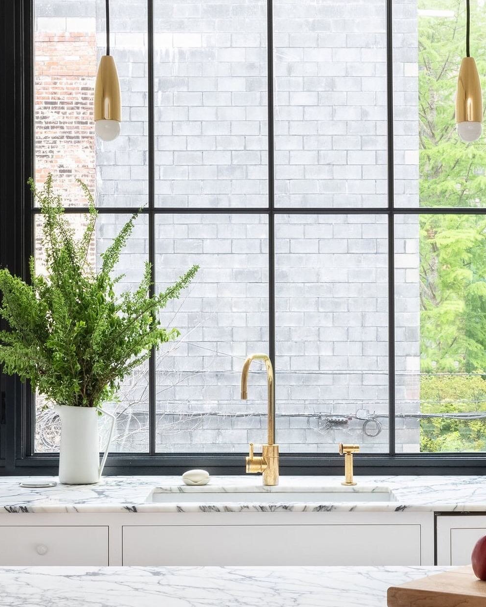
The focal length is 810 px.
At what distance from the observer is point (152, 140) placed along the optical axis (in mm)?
3043

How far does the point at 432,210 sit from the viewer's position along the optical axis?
9.92 ft

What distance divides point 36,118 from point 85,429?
1.20 m

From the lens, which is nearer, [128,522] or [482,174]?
[128,522]

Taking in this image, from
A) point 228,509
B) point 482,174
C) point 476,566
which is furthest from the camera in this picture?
point 482,174

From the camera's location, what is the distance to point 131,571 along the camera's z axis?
1.78 m

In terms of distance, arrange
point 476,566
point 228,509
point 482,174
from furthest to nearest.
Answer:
1. point 482,174
2. point 228,509
3. point 476,566

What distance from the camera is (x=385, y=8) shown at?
3028 millimetres

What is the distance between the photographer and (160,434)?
3.07 m

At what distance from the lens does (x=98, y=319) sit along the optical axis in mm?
2703

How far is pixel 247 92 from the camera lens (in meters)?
3.06

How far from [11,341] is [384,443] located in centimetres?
140

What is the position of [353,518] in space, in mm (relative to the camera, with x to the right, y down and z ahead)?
(338, 657, 2478)

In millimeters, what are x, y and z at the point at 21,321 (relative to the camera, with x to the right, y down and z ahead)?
(-758, 61, 2786)

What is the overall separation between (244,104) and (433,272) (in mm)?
967

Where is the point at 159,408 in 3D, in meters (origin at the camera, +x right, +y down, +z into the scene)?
(-0.31, 0.40, 3.07)

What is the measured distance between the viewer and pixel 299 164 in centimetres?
306

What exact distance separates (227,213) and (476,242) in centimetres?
96

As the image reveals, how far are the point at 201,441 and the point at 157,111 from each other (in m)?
1.26

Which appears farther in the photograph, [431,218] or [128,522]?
[431,218]

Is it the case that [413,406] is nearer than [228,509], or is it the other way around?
[228,509]

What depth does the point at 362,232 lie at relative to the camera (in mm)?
3057

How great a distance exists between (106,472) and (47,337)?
579mm
